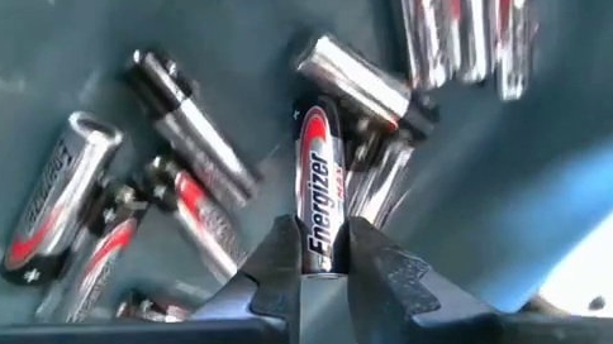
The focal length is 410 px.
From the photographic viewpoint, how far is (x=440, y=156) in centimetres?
15.5

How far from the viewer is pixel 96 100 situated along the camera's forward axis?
107 mm

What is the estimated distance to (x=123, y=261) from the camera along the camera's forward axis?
0.132 meters

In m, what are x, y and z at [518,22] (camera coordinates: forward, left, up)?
(0.129, -0.065, 0.046)

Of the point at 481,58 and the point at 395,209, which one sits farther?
the point at 395,209

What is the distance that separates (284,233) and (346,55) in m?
0.051

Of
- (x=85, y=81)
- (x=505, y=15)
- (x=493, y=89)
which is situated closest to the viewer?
(x=85, y=81)

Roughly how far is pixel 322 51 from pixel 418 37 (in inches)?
1.26

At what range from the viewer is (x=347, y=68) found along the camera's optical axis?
0.364ft

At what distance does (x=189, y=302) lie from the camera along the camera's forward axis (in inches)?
5.87

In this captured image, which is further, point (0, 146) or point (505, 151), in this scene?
point (505, 151)

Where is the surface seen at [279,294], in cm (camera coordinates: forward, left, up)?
(6.7, 0.5, -2.0)

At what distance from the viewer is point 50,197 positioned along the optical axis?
0.103 m

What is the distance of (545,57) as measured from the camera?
145 millimetres

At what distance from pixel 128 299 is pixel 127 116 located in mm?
67

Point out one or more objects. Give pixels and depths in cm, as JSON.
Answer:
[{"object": "battery", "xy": [318, 210], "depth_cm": 10.1}]

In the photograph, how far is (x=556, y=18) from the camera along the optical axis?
0.140 meters

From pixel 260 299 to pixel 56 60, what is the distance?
8.2 cm
